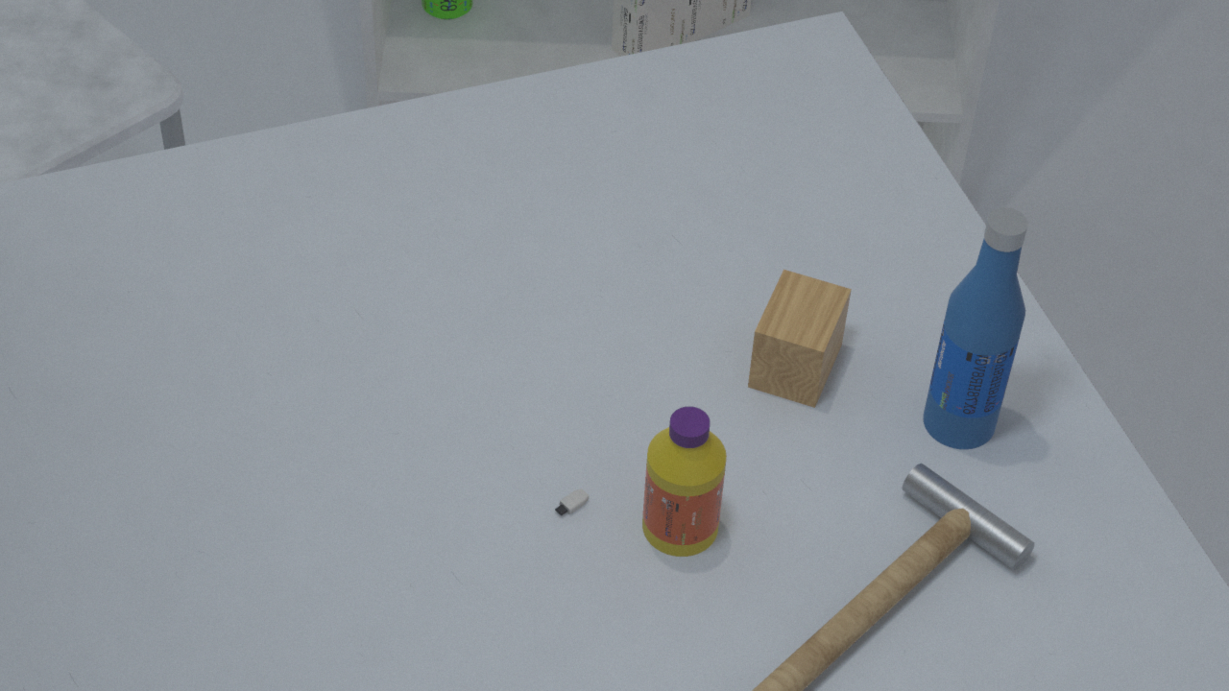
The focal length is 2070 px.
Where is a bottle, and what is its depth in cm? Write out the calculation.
Position in the image: (978, 340)
Opposite edges: (945, 319), (1019, 337)
Size in the image = sqrt((1019 - 945)**2 + (337 - 319)**2) = 76 px
Actual size ~ 5.9 cm
Distance from the camera = focal length * actual size / size in the image = 2070 * 5.9 / 76 = 160.7 cm
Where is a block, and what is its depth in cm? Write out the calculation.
Position in the image: (799, 338)
Opposite edges: (780, 397), (816, 279)
Size in the image = sqrt((816 - 780)**2 + (397 - 279)**2) = 123 px
Actual size ~ 10.2 cm
Distance from the camera = focal length * actual size / size in the image = 2070 * 10.2 / 123 = 171.7 cm
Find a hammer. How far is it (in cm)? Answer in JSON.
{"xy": [903, 574], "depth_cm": 157.2}
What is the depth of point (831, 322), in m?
1.69
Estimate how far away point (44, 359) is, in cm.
172.2
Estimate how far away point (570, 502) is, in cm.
163.0
